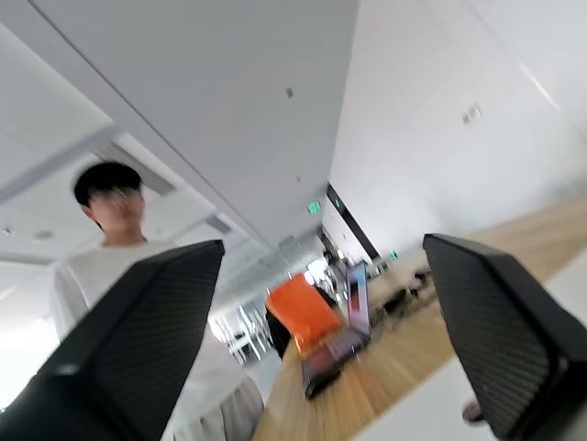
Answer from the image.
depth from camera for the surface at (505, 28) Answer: Approximately 39.0 inches.
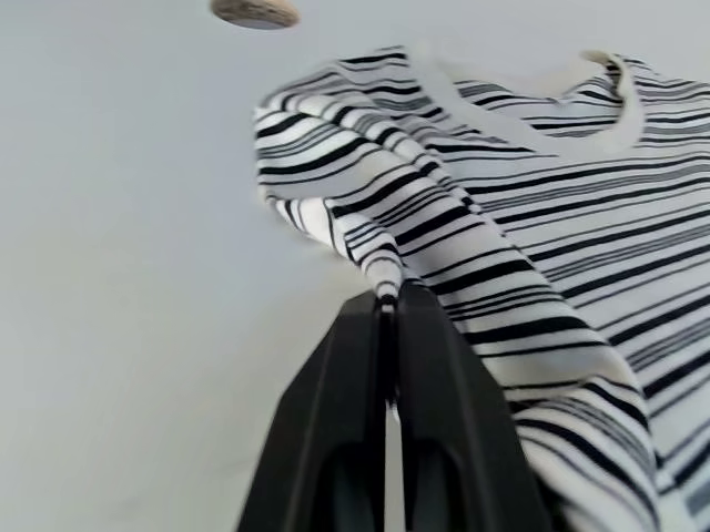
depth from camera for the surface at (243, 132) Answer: Approximately 6.3 inches.
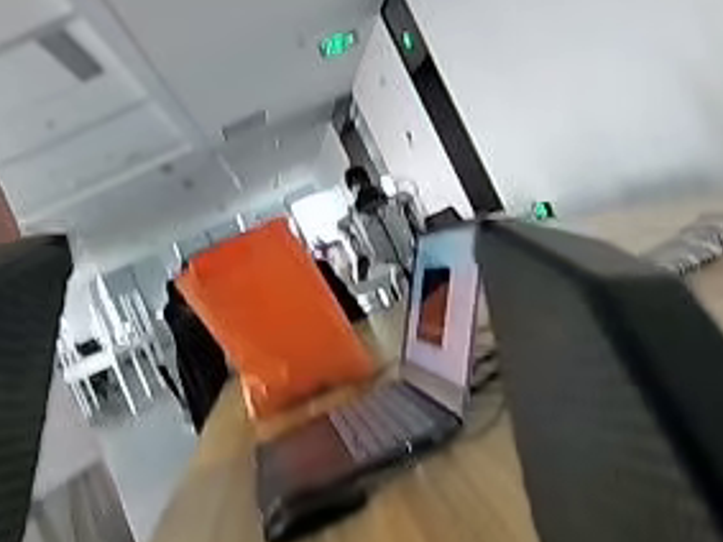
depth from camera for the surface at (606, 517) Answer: Approximately 2.9 inches.
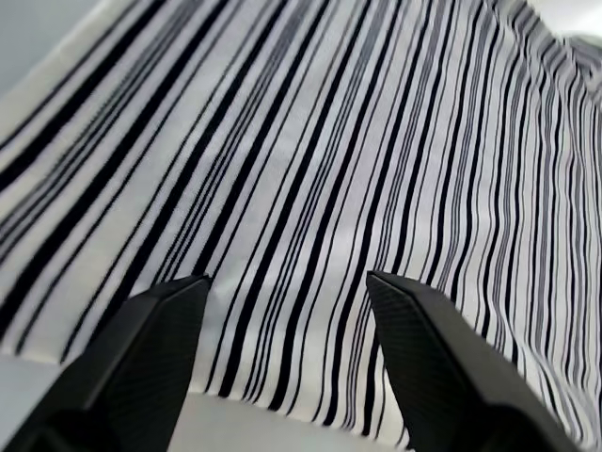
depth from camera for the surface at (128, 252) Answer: Approximately 3.8 inches.
